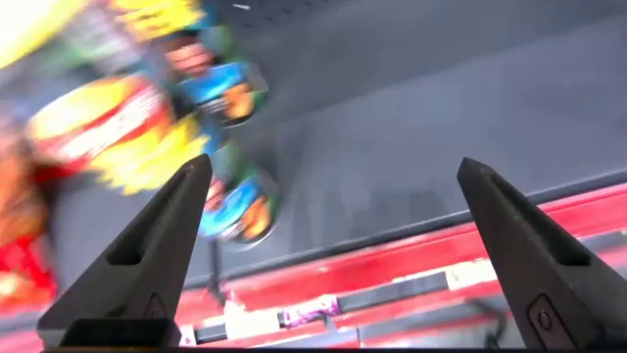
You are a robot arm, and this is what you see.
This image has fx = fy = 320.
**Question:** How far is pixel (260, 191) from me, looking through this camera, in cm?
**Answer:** Roughly 24.6cm.

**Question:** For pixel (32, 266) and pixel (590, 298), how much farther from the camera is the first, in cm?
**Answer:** Pixel (32, 266) is 24.1cm farther back.

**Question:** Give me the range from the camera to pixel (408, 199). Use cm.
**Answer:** It's about 25.3cm away.

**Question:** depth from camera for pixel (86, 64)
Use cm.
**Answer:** 11.6cm or so.

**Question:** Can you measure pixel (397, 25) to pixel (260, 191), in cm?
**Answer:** The distance is about 23.9cm.

